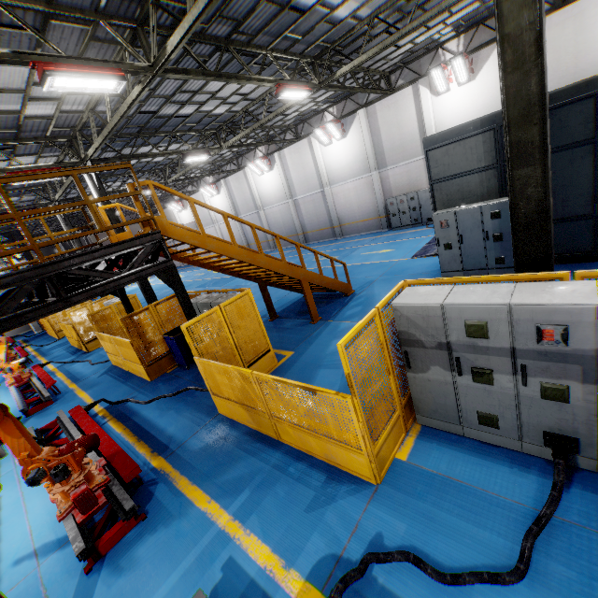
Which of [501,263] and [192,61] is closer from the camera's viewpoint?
[501,263]

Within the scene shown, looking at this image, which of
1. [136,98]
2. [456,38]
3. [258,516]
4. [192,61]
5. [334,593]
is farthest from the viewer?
[456,38]

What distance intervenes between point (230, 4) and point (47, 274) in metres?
8.41

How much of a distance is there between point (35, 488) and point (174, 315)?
17.5 feet

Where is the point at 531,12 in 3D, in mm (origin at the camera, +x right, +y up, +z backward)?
(2622, 3234, -3377)

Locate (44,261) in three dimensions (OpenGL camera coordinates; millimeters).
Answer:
(-4088, 608, -4801)

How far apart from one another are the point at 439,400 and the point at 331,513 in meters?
2.19

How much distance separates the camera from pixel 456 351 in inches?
155

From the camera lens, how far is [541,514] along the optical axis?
10.5ft

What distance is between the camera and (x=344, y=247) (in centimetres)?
2069

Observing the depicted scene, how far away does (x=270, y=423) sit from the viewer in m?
5.48

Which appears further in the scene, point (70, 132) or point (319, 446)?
point (70, 132)

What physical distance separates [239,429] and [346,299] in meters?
6.46

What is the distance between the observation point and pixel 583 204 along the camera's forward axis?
7922 millimetres

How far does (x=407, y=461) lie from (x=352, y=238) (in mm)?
19831

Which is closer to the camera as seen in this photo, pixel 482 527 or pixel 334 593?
pixel 334 593

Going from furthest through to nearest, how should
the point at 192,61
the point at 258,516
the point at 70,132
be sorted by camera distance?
the point at 70,132
the point at 192,61
the point at 258,516

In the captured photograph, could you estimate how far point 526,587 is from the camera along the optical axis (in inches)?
111

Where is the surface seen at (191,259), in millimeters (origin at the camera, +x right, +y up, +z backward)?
(-3282, 1208, -9094)

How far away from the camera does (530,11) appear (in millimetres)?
3379

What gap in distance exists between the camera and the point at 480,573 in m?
2.94

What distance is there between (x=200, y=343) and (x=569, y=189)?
33.8ft

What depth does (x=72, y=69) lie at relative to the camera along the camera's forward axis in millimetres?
6309
